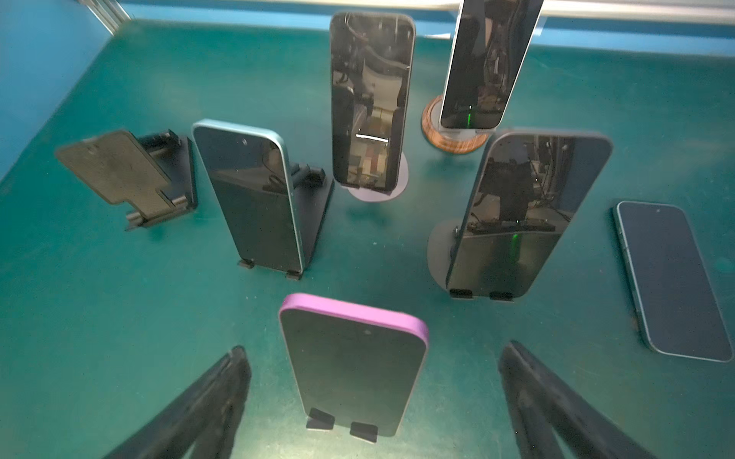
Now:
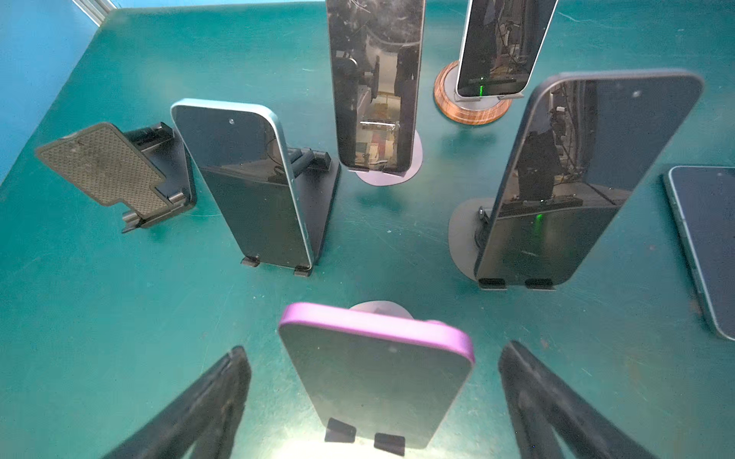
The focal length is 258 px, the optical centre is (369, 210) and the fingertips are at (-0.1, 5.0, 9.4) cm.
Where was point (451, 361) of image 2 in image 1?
[414, 346]
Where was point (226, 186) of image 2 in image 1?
[232, 194]
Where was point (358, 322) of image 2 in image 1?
[345, 309]
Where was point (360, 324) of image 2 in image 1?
[344, 310]
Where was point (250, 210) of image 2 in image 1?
[252, 217]
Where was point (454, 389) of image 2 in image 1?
[414, 373]
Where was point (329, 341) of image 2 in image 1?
[320, 326]
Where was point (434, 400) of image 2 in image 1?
[401, 386]
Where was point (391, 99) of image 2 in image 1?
[385, 114]
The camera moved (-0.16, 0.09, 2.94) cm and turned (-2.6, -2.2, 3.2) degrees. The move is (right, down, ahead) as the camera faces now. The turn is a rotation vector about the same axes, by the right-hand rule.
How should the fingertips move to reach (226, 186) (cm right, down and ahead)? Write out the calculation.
Same point in image 1: (232, 194)
Lens distortion: small
Corrected for the turn = (232, 194) rotated by (2.6, 2.2, -3.2) degrees = (243, 190)
Disparity in x = 243 - 226 = 17 px
Pixels from centre = 243 - 369 = -126 px
Depth = (focal length · move right - pixels from centre · move ahead) / disparity = (258 · (-0.16) - (-126) · 2.94) / 17 = (-41.28 - (-370.44)) / 17 = 329.16 / 17 = 19.4 cm
Right of the camera = (x - centre x) · depth / focal length = (226 - 369) · 19.4 / 258 = -10.8 cm
Down from the camera = (y - centre y) · depth / focal length = (186 - 210) · 19.4 / 258 = -1.8 cm
Offset = (right, down, depth) - fingertips = (-10.8, -1.8, 19.4) - (-0.1, 5.0, 9.4) = (-10.7, -6.8, 10.0) cm
Between the fingers? no
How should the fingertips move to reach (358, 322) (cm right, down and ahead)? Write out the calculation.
Same point in image 1: (345, 309)
Lens distortion: small
Corrected for the turn = (345, 309) rotated by (2.6, 2.2, -3.2) degrees = (360, 296)
Disparity in y = 296 - 322 = -26 px
Pixels from centre = 296 - 210 = 86 px
Depth = (focal length · move down - pixels from centre · move ahead) / disparity = (258 · 0.09 - 86 · 2.94) / (-26) = (23.22 - 252.84) / (-26) = -229.62 / (-26) = 8.8 cm
Right of the camera ≈ -0.4 cm
Down from the camera ≈ 3.6 cm
Offset = (right, down, depth) - fingertips = (-0.4, 3.6, 8.8) - (-0.1, 5.0, 9.4) = (-0.3, -1.4, -0.6) cm
Between the fingers? maybe
